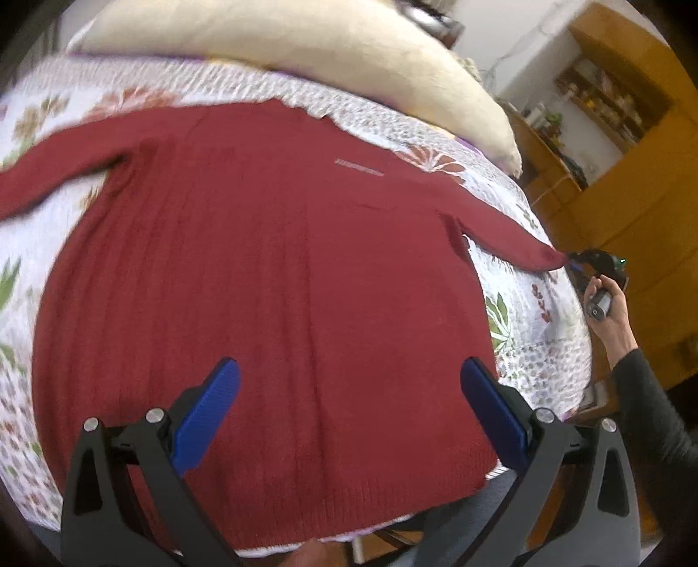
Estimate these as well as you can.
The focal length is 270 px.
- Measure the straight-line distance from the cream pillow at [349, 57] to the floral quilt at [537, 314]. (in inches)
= 28.9
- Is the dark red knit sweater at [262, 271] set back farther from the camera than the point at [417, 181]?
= no
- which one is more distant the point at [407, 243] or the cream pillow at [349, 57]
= cream pillow at [349, 57]
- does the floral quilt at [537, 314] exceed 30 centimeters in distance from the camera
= yes
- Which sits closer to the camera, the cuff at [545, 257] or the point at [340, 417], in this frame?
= point at [340, 417]
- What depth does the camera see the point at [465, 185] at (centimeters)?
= 56.0
